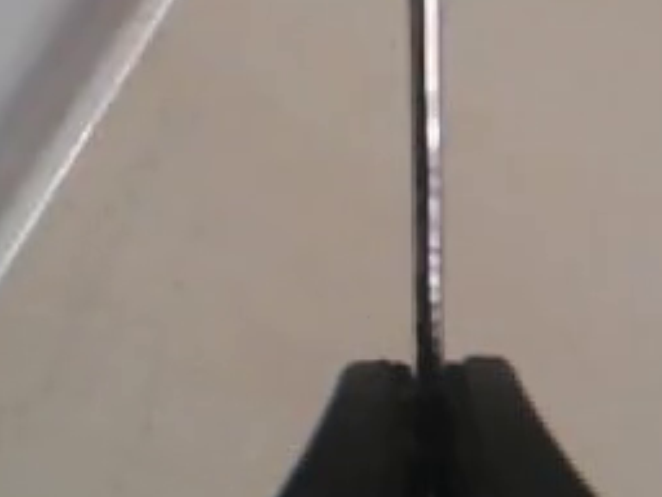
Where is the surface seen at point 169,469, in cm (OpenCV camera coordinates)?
(-3.3, 4.5, 27.5)

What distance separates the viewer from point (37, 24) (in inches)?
10.60

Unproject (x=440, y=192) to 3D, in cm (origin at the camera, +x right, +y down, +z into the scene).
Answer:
(2.4, -1.2, 27.2)

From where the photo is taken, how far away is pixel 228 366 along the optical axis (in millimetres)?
274

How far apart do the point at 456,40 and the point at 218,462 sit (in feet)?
0.335

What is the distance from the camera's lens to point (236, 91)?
27.2 cm

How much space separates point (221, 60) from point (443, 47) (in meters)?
0.048

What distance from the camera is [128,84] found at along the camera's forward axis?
271 mm

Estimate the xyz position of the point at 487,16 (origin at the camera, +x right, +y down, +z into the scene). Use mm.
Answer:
(34, -50, 272)

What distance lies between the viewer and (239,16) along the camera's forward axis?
0.271m

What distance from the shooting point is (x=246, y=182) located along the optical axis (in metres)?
0.273

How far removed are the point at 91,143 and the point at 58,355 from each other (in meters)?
0.044

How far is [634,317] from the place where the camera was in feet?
0.900

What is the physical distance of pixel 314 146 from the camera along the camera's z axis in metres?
0.273

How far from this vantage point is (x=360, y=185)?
0.895 ft

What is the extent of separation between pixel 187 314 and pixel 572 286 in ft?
0.270
